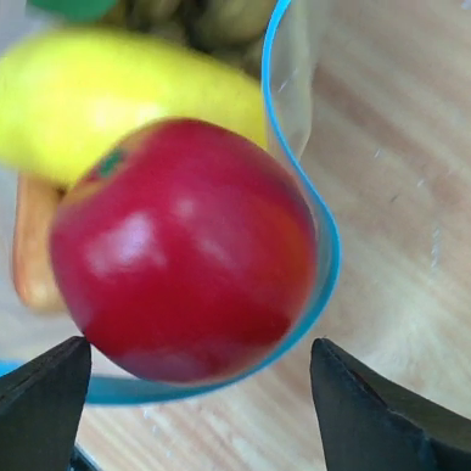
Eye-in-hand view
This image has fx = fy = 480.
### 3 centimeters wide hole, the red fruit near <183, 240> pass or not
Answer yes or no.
No

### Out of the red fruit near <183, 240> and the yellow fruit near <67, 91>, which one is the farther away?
My answer is the yellow fruit.

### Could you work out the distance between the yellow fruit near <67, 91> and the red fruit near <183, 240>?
Straight line: 8.5 centimeters.

